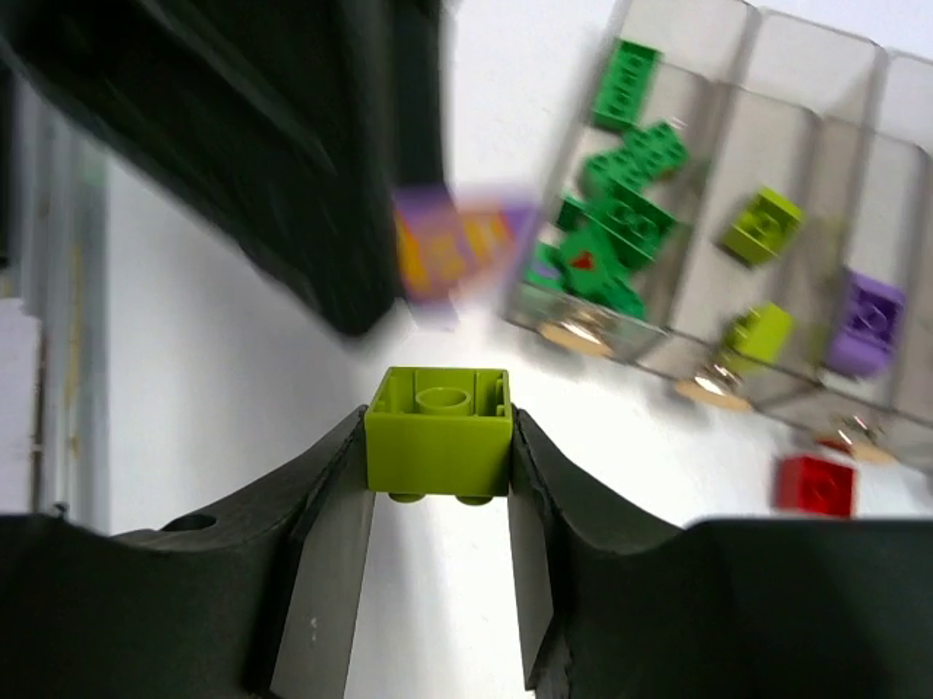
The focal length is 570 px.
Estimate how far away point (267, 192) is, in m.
0.105
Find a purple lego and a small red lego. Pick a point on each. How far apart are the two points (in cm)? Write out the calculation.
Purple lego: at (860, 353), depth ≈ 32.9 cm
Small red lego: at (818, 487), depth ≈ 31.2 cm
Offset across the image ≈ 8.2 cm
Depth offset = 32.9 - 31.2 = 1.7 cm
Total distance = √(offset across the image² + depth offset²) = √(8.2² + 1.7²) = 8.4 cm
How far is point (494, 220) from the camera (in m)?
0.111
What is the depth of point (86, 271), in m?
0.354
